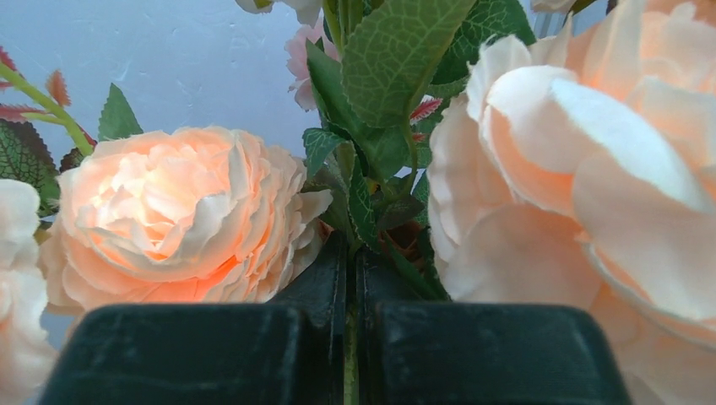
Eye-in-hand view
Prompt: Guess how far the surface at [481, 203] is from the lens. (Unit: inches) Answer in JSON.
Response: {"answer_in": 3}

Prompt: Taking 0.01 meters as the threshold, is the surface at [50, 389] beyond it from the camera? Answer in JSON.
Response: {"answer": true}

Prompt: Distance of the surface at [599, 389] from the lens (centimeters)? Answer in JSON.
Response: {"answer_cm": 3}

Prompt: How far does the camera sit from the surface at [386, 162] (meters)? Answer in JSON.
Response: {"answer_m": 0.11}

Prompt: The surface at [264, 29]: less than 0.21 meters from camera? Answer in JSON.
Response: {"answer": false}

